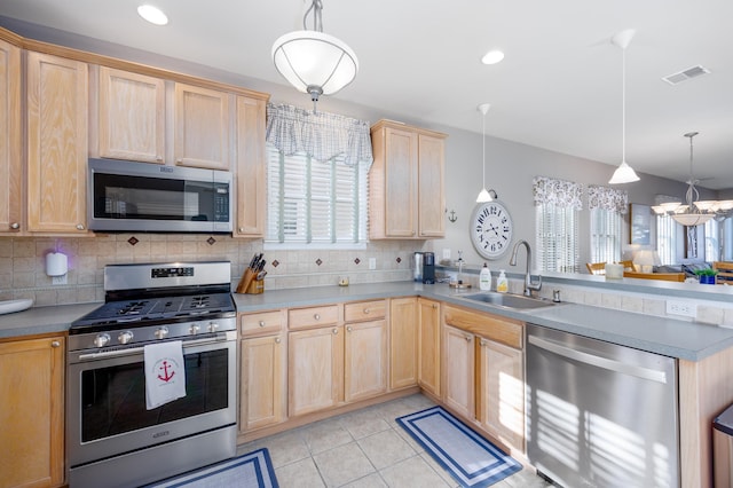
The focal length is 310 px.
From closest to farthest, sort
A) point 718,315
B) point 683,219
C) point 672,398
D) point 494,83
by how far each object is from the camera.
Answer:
point 672,398 < point 718,315 < point 494,83 < point 683,219

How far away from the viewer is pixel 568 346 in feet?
5.13

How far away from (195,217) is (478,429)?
2.47 m

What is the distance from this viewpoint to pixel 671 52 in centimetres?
222

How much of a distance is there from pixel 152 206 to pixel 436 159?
98.7 inches

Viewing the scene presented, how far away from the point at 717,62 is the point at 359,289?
331cm

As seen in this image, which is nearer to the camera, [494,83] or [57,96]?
[57,96]

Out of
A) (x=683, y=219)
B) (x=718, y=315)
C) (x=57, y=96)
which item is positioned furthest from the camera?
(x=683, y=219)

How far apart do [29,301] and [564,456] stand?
320cm

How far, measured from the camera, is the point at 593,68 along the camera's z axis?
2.46 meters

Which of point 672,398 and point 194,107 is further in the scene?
point 194,107

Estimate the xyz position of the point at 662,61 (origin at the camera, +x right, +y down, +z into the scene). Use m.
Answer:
(2.26, -1.40, 2.34)

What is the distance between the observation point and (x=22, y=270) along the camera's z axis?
1.95m

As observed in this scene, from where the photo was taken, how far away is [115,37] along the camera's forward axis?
2.14m

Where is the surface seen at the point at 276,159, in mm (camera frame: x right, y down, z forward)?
(-799, -748, 2725)

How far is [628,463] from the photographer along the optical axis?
135cm

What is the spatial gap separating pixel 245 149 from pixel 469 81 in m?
1.99

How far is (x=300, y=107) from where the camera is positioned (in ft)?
9.12

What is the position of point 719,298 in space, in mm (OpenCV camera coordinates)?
(1704, 262, 1479)

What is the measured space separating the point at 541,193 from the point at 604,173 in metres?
1.89

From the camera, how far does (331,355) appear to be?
2316mm

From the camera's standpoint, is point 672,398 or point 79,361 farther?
point 79,361

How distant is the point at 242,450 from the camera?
2023 millimetres
